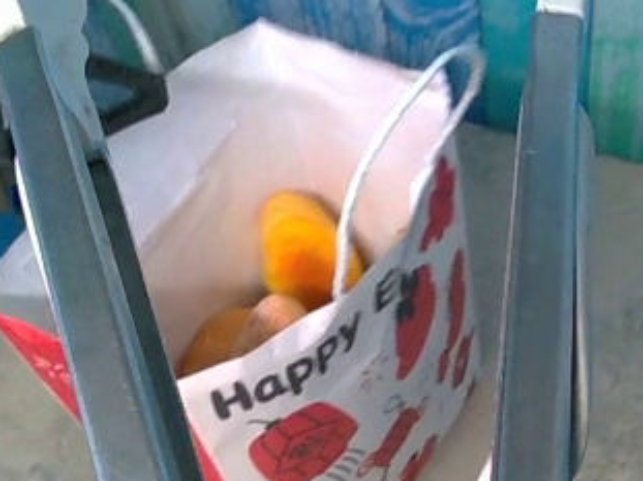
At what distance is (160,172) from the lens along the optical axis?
1.510 ft

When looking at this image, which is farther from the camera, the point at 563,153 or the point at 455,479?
the point at 455,479

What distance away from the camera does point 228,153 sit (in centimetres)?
48.8

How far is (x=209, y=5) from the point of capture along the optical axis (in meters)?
0.874

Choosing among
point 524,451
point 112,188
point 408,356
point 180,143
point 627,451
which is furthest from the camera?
point 627,451

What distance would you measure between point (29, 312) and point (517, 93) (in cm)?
49.1

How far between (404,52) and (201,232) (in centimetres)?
35.1

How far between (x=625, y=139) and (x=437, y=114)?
14.15 inches

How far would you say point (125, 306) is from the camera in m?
0.093

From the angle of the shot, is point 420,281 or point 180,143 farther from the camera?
point 180,143

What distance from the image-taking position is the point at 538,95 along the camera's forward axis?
0.107m

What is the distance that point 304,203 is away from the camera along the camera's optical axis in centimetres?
48.9

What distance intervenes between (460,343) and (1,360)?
408mm

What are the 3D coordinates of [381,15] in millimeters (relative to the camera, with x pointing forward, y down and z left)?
(749, -202, -55)

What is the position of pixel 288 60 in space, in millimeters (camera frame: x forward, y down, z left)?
(415, -89, 16)

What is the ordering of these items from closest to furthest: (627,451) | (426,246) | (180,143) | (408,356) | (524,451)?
(524,451), (426,246), (408,356), (180,143), (627,451)

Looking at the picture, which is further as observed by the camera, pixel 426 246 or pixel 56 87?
pixel 426 246

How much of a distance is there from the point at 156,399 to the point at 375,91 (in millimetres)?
330

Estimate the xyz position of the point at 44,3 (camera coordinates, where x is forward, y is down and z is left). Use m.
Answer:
(0.122, -0.034, 0.040)

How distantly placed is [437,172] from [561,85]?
0.805 ft

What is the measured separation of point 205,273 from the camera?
19.64 inches

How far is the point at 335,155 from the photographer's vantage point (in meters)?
0.449

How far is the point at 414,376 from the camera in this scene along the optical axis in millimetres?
410
